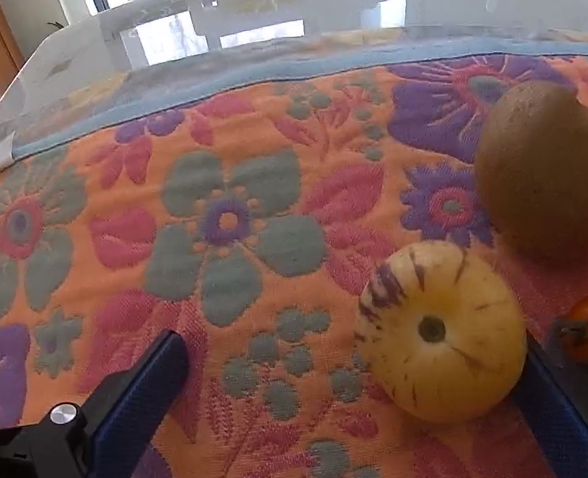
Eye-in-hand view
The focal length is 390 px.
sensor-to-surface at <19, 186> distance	7 inches
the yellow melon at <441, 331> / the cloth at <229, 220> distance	4 inches
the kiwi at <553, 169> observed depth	4 inches
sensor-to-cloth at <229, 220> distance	6 inches
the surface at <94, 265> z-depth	6 inches
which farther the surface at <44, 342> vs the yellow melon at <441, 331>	the surface at <44, 342>
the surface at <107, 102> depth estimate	9 inches
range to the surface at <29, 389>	4 inches
